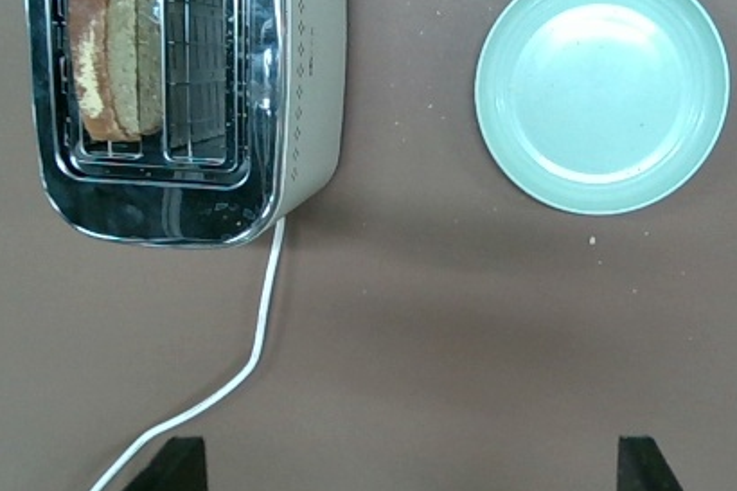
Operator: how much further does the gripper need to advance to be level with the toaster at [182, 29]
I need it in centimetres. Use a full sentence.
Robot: The fingertips would come level with the toaster at [182, 29] after a forward move of 27.4 cm.
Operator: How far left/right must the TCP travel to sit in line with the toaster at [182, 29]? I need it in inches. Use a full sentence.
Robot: Measured left/right from the fingertips, the toaster at [182, 29] sits 6.3 in to the left.
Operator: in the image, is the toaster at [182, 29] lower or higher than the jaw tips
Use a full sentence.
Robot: The toaster at [182, 29] is higher in the image.
